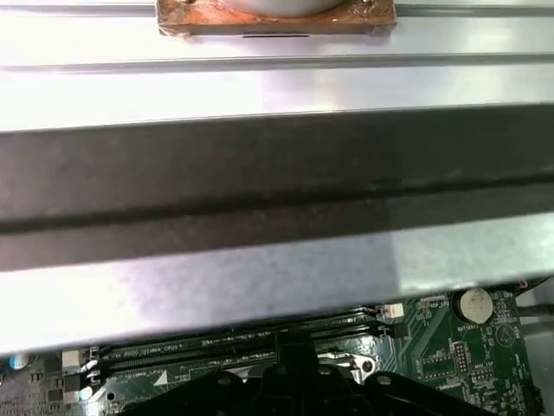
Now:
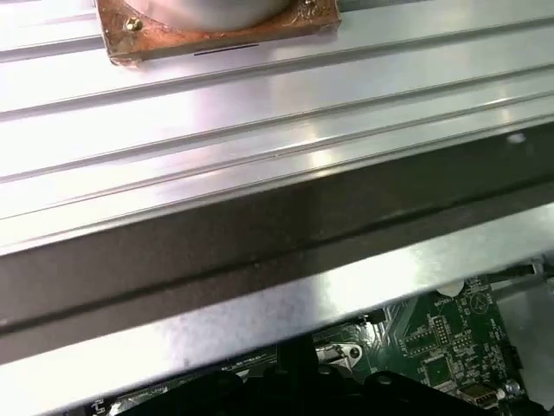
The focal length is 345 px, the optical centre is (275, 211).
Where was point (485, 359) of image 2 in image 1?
[504, 396]
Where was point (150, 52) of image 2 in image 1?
[199, 26]
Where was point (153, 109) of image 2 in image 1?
[194, 84]
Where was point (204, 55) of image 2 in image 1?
[253, 39]
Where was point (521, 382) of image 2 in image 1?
out of view
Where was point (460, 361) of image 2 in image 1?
[477, 394]
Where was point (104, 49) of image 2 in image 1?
[155, 18]
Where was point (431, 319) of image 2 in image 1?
[452, 344]
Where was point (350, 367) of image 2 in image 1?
[360, 380]
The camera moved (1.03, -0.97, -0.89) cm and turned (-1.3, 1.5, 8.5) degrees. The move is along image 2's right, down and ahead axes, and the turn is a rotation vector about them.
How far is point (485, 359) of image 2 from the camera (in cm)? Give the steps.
Match in image 1: (504, 396)
Lens distortion: small
Corrected for the turn = (504, 396) rotated by (1.3, -1.5, -8.5) degrees = (512, 349)
Disparity in x = 512 - 485 = 27 px
Pixels from centre = 512 - 275 = 237 px
Depth = (focal length * move right - pixels from centre * move ahead) / disparity = (345 * 1.03 - 237 * (-0.89)) / 27 = (355.35 - (-210.93)) / 27 = 566.28 / 27 = 21.0 cm
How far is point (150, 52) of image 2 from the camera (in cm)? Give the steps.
Match in image 1: (199, 26)
Lens distortion: small
Corrected for the turn = (199, 26) rotated by (1.3, -1.5, -8.5) degrees = (161, 29)
Disparity in y = 29 - 52 = -23 px
Pixels from centre = 29 - 211 = -182 px
Depth = (focal length * move down - pixels from centre * move ahead) / disparity = (345 * (-0.97) - (-182) * (-0.89)) / (-23) = (-334.65 - 161.98) / (-23) = -496.63 / (-23) = 21.6 cm
